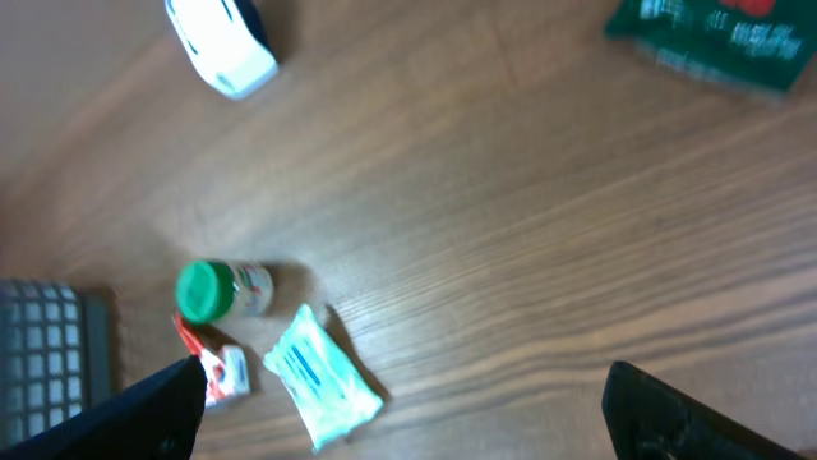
How should I move, left or right, to get my gripper in line with the package located at (338,404)?
left
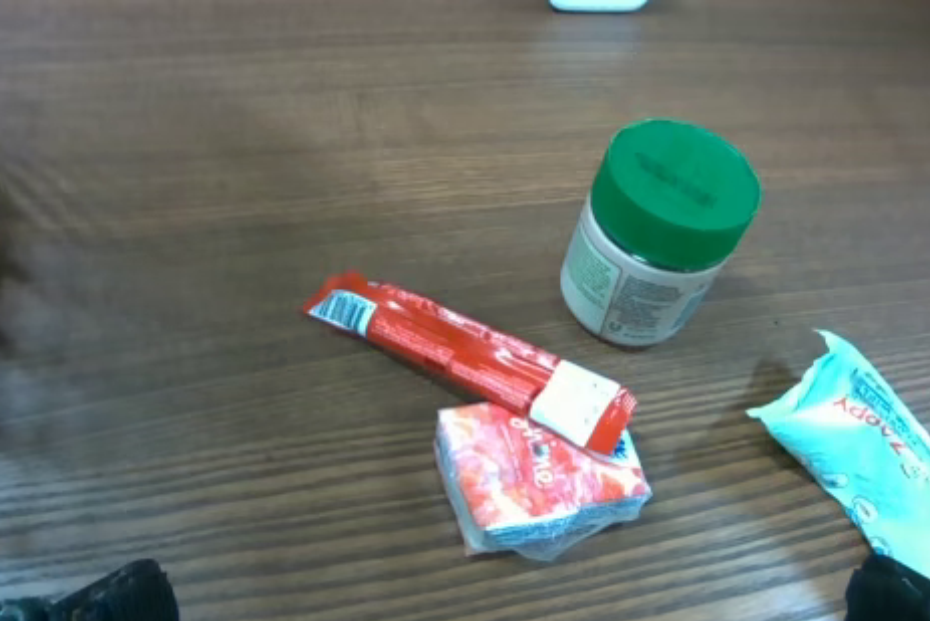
How should I move, left or right, to get my gripper in line with the red-and-white packet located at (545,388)?
right
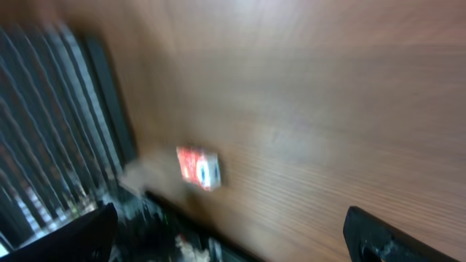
How should I move, left or right, to get my gripper in line with the package located at (198,160)?
left
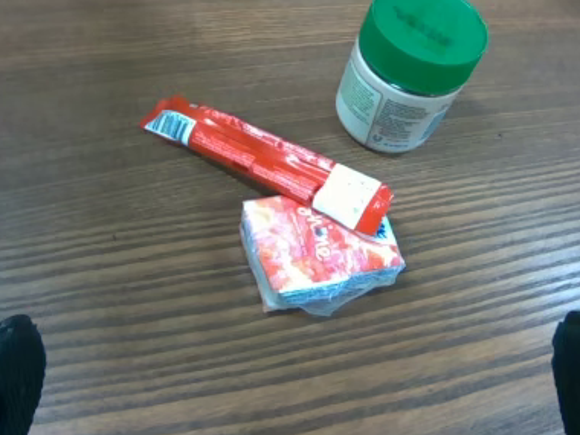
How should I move, left or right, to get my gripper in line with the red-and-white packet located at (324,185)?
right
